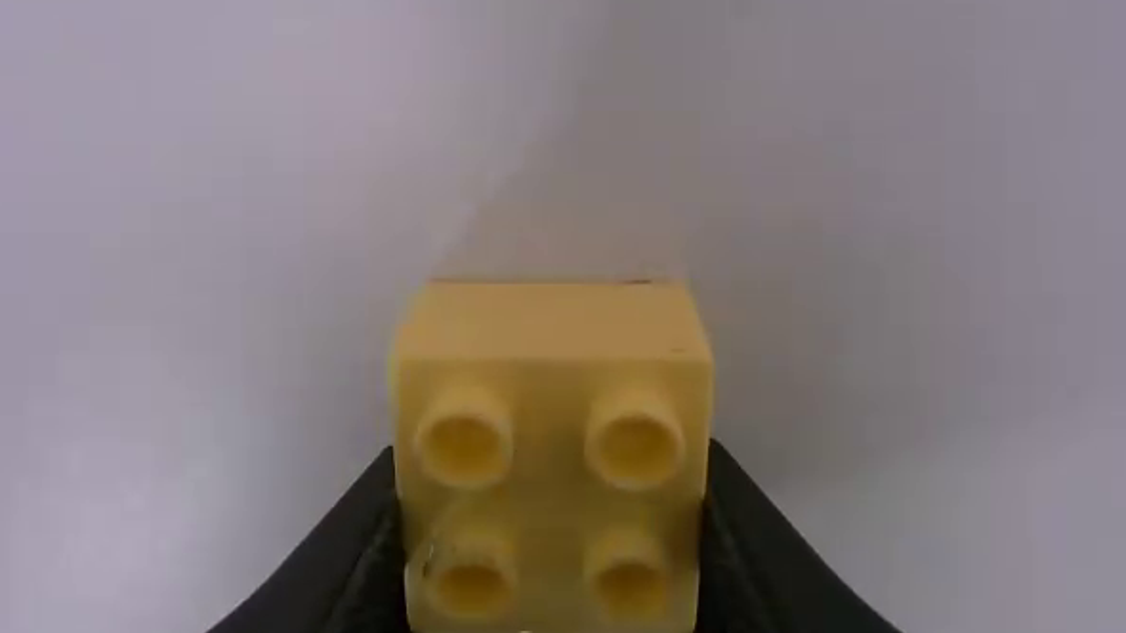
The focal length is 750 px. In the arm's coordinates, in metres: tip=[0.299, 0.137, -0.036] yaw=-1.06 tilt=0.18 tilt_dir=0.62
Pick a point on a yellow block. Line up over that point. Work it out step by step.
Yellow block: pixel (552, 510)
Going straight down, the gripper lands at: (555, 485)
Error right in the picture: about 0.000 m
Error up in the picture: about 0.008 m (measured in the arm's xy plane; from this camera angle, the point appears below the landing spot)
Picture right, in the arm's axes = (cos(yaw), sin(yaw)) = (cos(-1.06), sin(-1.06)) = (0.489, -0.872)
Picture up, in the arm's axes = (-sin(yaw), cos(yaw)) = (0.872, 0.489)
Move = error right * picture right + error up * picture up = 0.000 * (0.489, -0.872) + 0.008 * (0.872, 0.489) = (0.007, 0.004) m
New position = tip + move = (0.299, 0.137) + (0.007, 0.004) = (0.306, 0.141) m
Distance to move = sqrt(0.007^2 + 0.004^2) = 0.008 m
Lined up to begin with (within 0.02 m)? 0.008 < 0.02, so yes
